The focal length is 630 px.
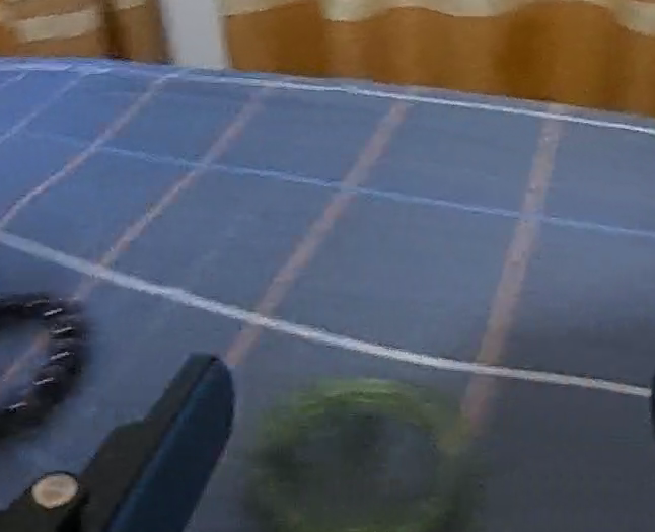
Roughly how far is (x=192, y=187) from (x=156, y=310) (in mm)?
90

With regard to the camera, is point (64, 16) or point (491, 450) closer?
point (491, 450)

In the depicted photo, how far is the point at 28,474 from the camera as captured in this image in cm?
19.9

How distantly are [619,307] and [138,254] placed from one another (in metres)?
0.214

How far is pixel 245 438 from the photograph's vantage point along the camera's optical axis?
205 mm

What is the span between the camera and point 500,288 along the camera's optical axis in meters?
0.242

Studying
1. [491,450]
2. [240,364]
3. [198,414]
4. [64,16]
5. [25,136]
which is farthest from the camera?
[64,16]

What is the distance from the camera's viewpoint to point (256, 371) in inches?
8.95

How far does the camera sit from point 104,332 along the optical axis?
0.251 m

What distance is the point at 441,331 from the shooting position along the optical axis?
229mm

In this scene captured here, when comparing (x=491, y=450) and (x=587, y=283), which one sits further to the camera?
(x=587, y=283)

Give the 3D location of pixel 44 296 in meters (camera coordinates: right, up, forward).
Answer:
(-0.130, -0.016, 0.263)

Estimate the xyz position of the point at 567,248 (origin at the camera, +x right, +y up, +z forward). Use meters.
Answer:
(0.102, 0.006, 0.253)

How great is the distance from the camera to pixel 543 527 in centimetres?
16.3

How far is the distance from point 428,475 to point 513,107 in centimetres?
24.1

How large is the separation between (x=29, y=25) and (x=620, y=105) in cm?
83.6

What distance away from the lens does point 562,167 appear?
0.975 ft

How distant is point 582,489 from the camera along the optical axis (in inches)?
6.69

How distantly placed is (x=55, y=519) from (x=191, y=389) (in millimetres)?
35

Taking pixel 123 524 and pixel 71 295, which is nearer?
pixel 123 524

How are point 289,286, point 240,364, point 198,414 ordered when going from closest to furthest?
point 198,414 → point 240,364 → point 289,286

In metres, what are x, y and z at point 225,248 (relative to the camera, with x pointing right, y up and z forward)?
(-0.047, 0.007, 0.283)

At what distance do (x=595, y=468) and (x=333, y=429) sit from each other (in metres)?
0.086
